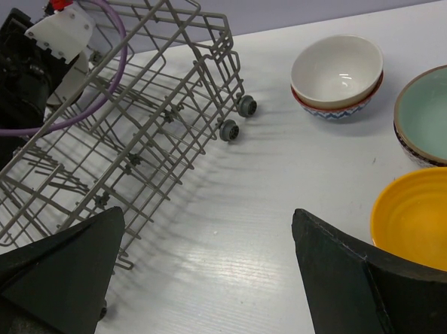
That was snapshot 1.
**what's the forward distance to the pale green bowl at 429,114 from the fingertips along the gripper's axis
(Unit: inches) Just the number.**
7.7

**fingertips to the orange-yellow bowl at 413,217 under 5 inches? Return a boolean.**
false

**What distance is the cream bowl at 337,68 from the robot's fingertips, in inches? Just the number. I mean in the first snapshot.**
14.9

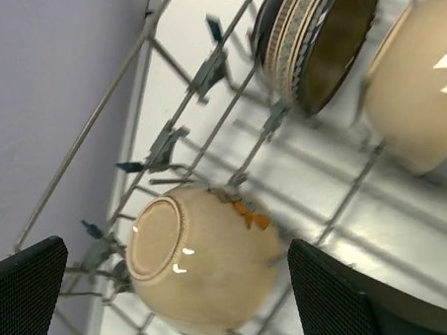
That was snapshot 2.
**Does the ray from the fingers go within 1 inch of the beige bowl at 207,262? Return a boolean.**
false

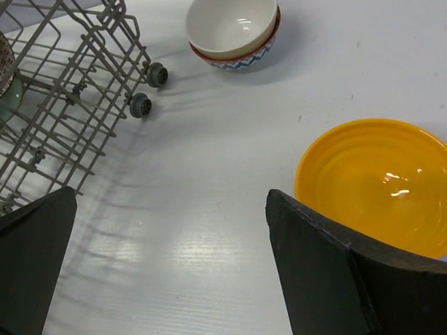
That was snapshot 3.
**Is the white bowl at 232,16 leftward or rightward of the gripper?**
right

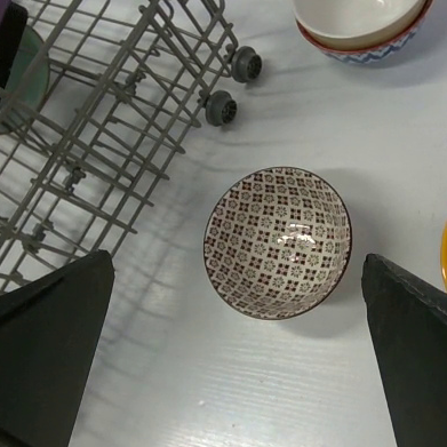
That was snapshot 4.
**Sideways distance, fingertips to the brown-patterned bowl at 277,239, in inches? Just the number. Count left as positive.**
-1.1

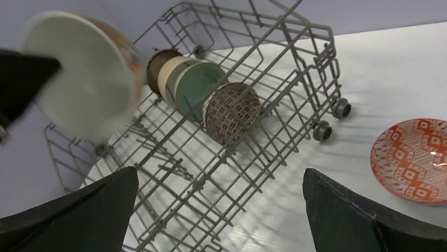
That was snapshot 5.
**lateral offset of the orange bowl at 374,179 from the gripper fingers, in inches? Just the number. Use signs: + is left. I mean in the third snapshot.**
-7.3

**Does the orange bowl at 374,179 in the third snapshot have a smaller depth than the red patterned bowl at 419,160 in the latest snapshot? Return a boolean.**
true

